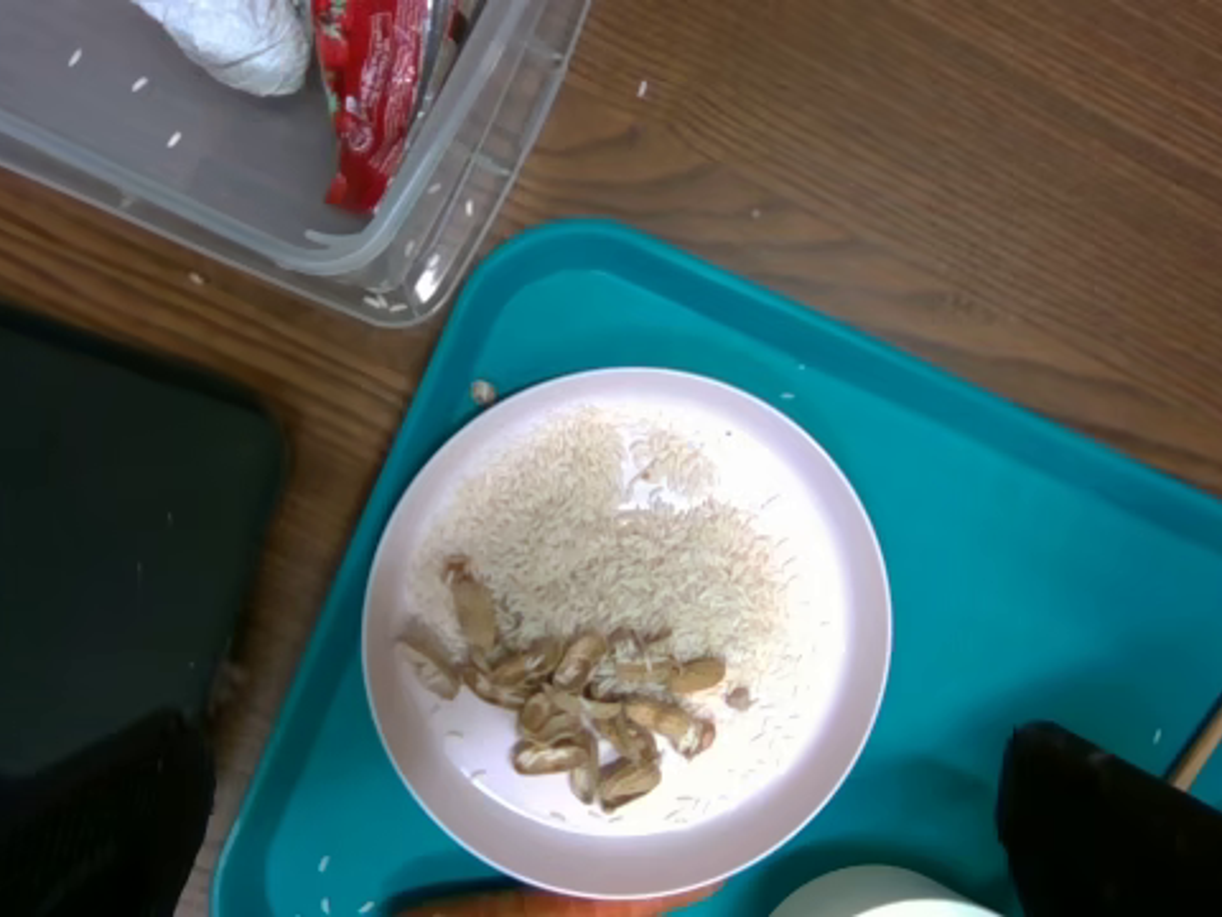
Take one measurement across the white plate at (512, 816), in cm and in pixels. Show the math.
True size ≈ 18.6 cm
Edges: (365, 634), (889, 634)
Apparent size = 889 - 365 = 524 px
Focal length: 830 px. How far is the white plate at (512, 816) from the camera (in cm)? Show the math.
Distance from the camera = focal length × true size / apparent size = 830 × 18.6 / 524 = 29.5 cm
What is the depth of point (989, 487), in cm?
32.3
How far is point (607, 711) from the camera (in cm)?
28.7
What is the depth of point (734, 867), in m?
0.294
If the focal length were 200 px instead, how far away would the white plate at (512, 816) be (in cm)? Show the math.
Distance from the camera = focal length × true size / apparent size = 200 × 18.6 / 524 = 7.1 cm
